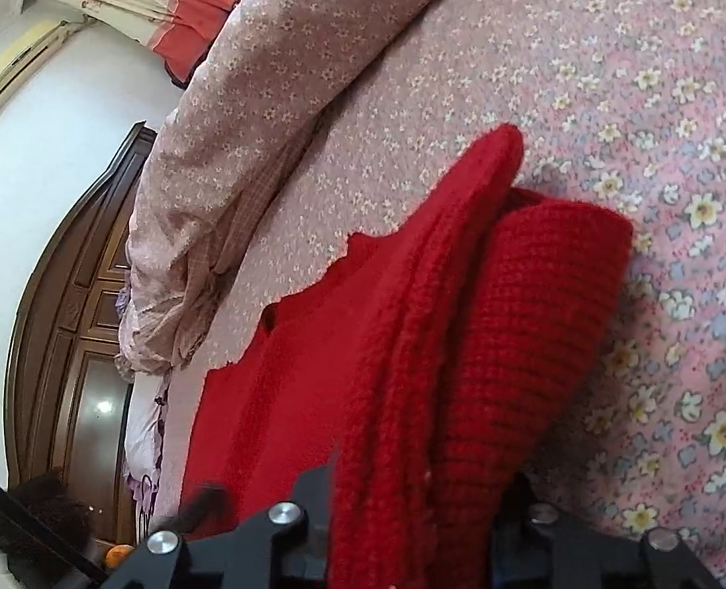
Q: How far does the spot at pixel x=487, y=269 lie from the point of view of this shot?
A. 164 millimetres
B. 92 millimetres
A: B
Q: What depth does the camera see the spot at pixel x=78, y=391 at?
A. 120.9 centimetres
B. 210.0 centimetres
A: A
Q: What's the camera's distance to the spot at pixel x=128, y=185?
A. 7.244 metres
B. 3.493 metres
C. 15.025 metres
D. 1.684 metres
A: D
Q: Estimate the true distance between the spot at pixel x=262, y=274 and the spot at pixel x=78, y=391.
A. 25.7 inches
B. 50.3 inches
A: B
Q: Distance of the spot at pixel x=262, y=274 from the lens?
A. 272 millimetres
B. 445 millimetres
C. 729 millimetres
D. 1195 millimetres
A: B
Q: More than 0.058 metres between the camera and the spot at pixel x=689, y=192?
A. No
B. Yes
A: B
